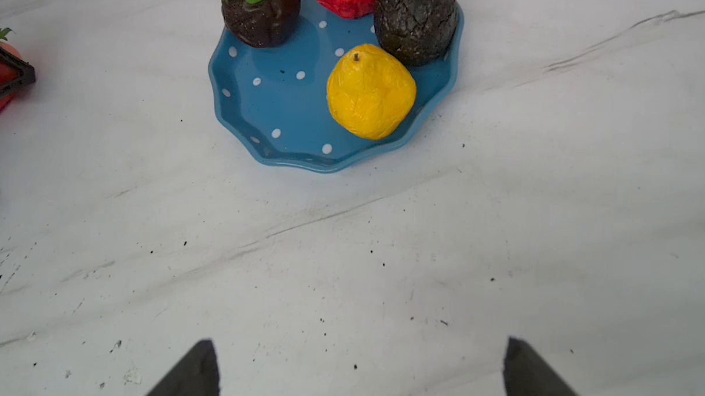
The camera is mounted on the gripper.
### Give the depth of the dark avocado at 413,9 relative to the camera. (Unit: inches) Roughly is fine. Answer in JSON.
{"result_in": 10}

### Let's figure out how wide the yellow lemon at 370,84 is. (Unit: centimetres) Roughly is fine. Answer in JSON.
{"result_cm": 5}

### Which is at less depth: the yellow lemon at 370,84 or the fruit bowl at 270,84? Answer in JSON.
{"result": "yellow lemon"}

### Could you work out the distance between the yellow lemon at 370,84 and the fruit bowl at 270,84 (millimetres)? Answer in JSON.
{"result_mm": 114}

